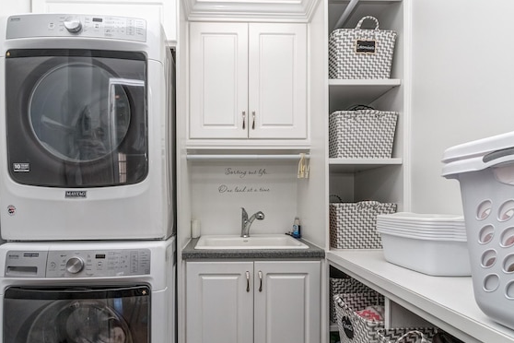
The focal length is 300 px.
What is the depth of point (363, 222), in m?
1.731
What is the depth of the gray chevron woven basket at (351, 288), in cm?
167.2
